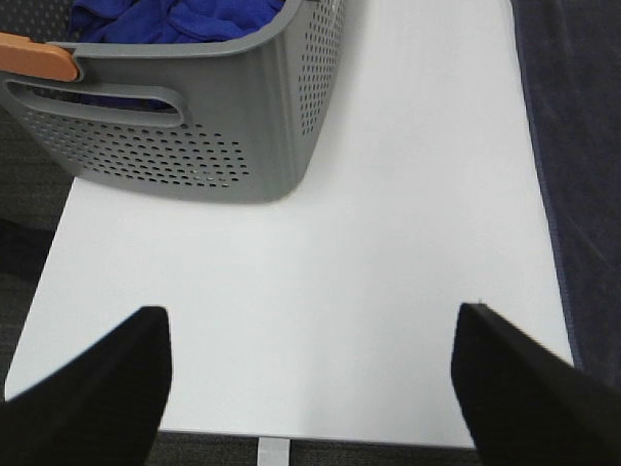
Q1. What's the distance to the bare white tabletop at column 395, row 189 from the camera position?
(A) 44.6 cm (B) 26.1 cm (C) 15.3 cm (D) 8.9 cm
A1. A

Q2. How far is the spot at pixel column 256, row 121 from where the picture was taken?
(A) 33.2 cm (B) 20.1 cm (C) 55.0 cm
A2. A

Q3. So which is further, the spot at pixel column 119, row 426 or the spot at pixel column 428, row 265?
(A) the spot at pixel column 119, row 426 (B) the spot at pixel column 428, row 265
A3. B

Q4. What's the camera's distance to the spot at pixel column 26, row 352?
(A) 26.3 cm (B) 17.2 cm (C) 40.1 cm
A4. C

